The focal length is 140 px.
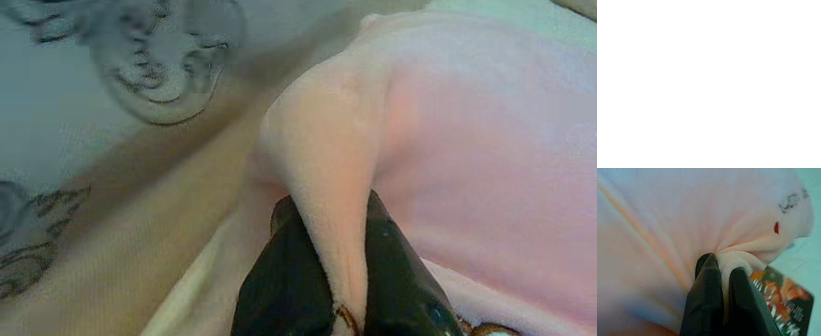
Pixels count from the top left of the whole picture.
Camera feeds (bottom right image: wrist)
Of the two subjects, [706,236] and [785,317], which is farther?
[785,317]

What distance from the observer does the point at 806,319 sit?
21.6 centimetres

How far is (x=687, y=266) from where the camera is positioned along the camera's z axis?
0.286 feet

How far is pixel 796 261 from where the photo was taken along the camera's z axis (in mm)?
274

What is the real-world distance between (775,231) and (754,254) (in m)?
0.030

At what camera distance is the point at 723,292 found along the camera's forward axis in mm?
69

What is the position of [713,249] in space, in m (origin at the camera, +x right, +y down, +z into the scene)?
(0.002, -0.001, 0.100)

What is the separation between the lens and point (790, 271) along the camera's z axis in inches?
10.15

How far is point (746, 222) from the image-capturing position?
0.366 ft

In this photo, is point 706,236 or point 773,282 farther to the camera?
point 773,282

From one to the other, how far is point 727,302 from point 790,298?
20.3cm

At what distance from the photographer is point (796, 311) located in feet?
0.710

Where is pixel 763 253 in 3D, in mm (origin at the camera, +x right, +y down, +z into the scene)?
(42, 2, 113)

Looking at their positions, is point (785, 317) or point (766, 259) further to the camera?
point (785, 317)

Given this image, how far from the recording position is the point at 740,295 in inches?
2.42

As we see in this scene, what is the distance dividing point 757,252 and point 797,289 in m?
0.180
